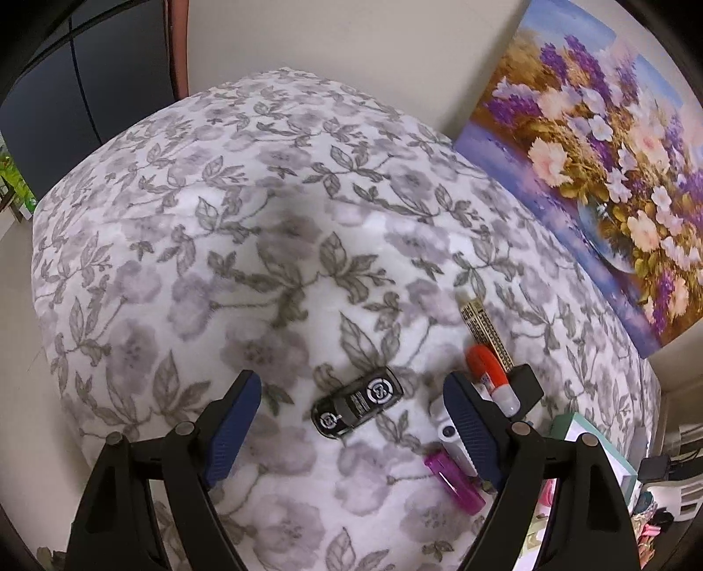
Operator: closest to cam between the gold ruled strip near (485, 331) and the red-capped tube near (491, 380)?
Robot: The red-capped tube
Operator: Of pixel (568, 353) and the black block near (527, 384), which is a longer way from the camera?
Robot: Pixel (568, 353)
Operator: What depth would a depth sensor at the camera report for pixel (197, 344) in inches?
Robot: Around 8.0 inches
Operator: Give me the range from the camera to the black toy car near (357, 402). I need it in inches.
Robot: Around 7.3 inches
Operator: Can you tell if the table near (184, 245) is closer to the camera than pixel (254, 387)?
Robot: No
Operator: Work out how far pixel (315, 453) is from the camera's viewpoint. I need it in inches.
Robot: Around 7.3 inches
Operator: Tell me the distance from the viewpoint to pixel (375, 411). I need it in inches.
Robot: Around 7.3 inches
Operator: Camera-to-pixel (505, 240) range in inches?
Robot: Around 12.6 inches
